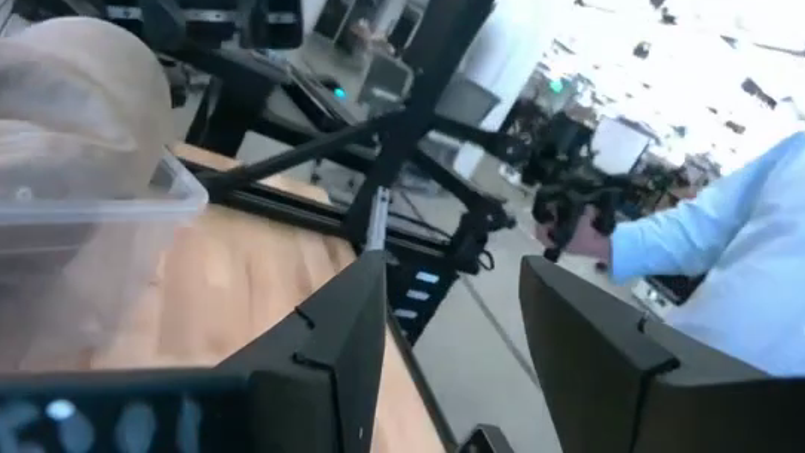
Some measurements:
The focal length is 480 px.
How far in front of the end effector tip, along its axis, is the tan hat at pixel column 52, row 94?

Something like 8.8 inches.

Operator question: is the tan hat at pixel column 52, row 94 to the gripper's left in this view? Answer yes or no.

Yes

